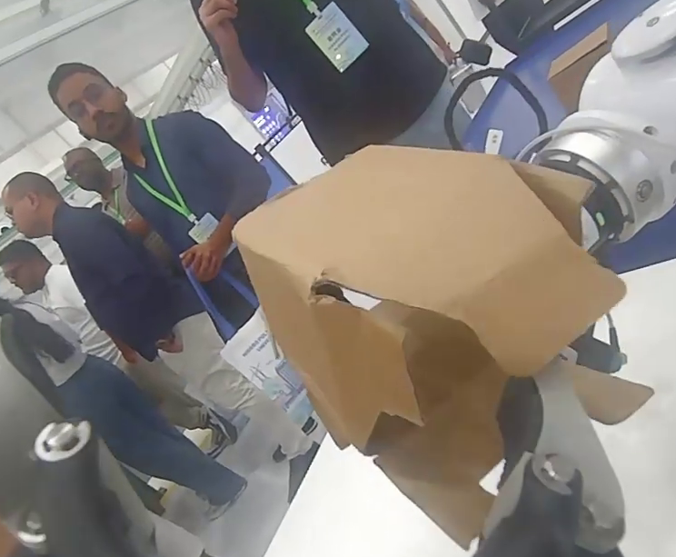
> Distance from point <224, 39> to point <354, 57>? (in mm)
326 mm
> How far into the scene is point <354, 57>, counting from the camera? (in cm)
110.1 cm
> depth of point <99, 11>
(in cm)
462.8 cm
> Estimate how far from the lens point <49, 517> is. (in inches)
2.5 in
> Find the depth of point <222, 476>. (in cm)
192.6 cm
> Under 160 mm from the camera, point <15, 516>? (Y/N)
Y
